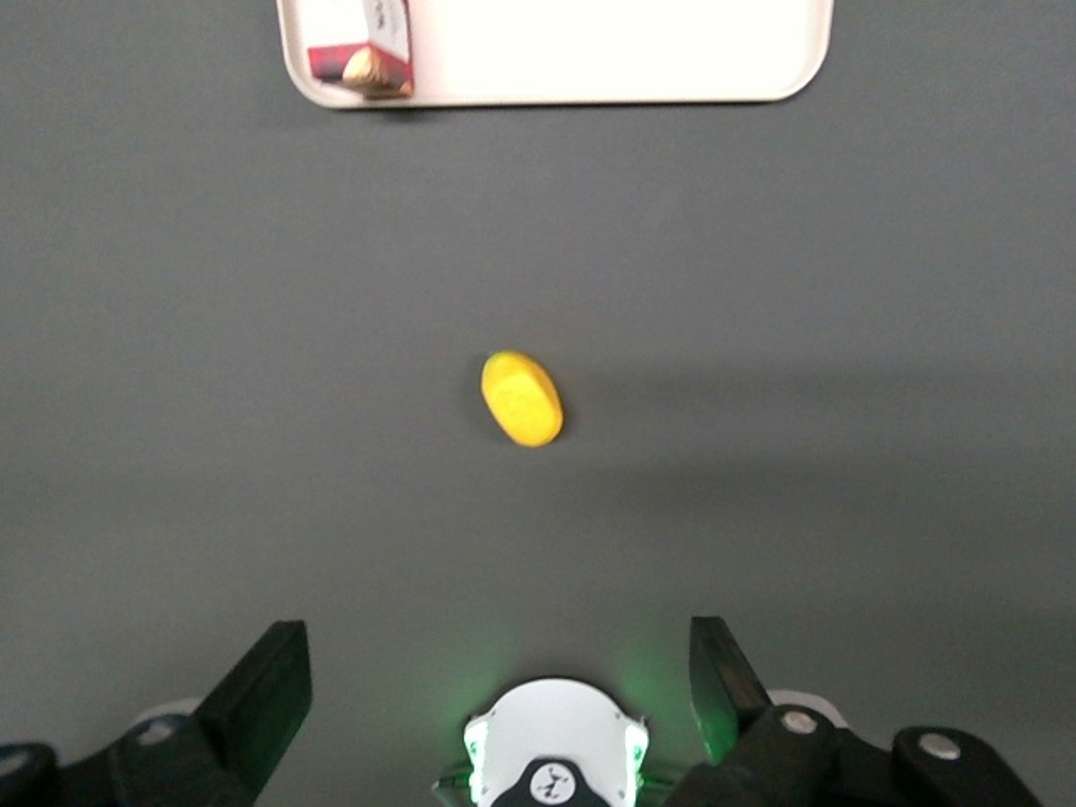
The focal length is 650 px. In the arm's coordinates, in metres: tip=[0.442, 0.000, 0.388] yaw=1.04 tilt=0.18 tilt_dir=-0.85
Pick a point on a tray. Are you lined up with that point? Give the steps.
Tray: at (673, 41)
Where the gripper would land: (551, 320)
Gap right in the image ≈ 0.087 m
Gap up in the image ≈ 0.199 m
Image right, in the arm's axes = (cos(yaw), sin(yaw)) = (cos(1.04), sin(1.04)) = (0.506, 0.862)
Image up, in the arm's axes = (-sin(yaw), cos(yaw)) = (-0.862, 0.506)
Move = gap right × image right + gap up × image up = 0.087 × (0.506, 0.862) + 0.199 × (-0.862, 0.506) = (-0.128, 0.176) m
Target = tip + move = (0.442, 0.000) + (-0.128, 0.176) = (0.314, 0.176) m
Length of the move = √((-0.128)² + 0.176²) = 0.218 m
Lined up (within 0.02 m)? 0.218 ≥ 0.02, so no
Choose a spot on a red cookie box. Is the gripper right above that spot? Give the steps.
Red cookie box: at (362, 41)
Where the gripper would land: (551, 320)
Gap right in the image ≈ -0.112 m
Gap up in the image ≈ 0.189 m
Image right, in the arm's axes = (cos(yaw), sin(yaw)) = (cos(1.04), sin(1.04)) = (0.506, 0.862)
Image up, in the arm's axes = (-sin(yaw), cos(yaw)) = (-0.862, 0.506)
Move = gap right × image right + gap up × image up = -0.112 × (0.506, 0.862) + 0.189 × (-0.862, 0.506) = (-0.220, -0.001) m
Target = tip + move = (0.442, 0.000) + (-0.220, -0.001) = (0.222, -0.001) m
Length of the move = √((-0.220)² + (-0.001)²) = 0.220 m
Lined up (within 0.02 m)? 0.220 ≥ 0.02, so no
